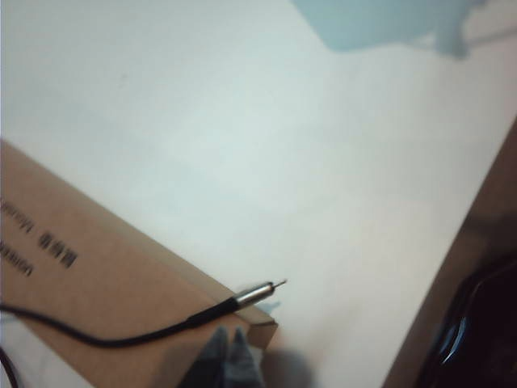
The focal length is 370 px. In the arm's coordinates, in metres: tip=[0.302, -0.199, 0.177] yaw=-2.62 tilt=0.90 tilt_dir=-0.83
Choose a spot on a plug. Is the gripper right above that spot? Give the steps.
Plug: at (260, 289)
Going straight down, the gripper lands at: (309, 339)
Gap right in the picture: about -0.013 m
Gap up in the picture: about 0.022 m
Picture right, in the arm's axes = (cos(yaw), sin(yaw)) = (cos(-2.62), sin(-2.62)) = (-0.867, -0.498)
Picture up, in the arm's axes = (-sin(yaw), cos(yaw)) = (0.498, -0.867)
Move = gap right * picture right + gap up * picture up = -0.013 * (-0.867, -0.498) + 0.022 * (0.498, -0.867) = (0.022, -0.013) m
Goal = tip + move = (0.302, -0.199) + (0.022, -0.013) = (0.324, -0.212) m
Length of the move = sqrt(0.022^2 + (-0.013)^2) = 0.026 m
Lined up (within 0.02 m)? 0.026 >= 0.02, so no
